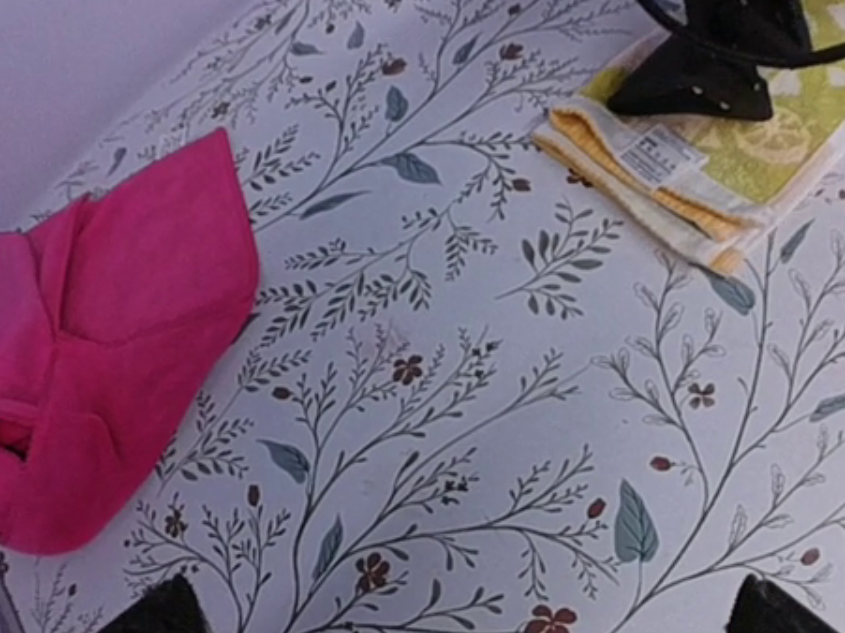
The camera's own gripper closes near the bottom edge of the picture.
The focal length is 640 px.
the pink towel @ x=55, y=386 lateral side relative to the gripper: Left.
the pink towel @ x=55, y=386 along-axis offset from the fingertips: 7.1 inches.
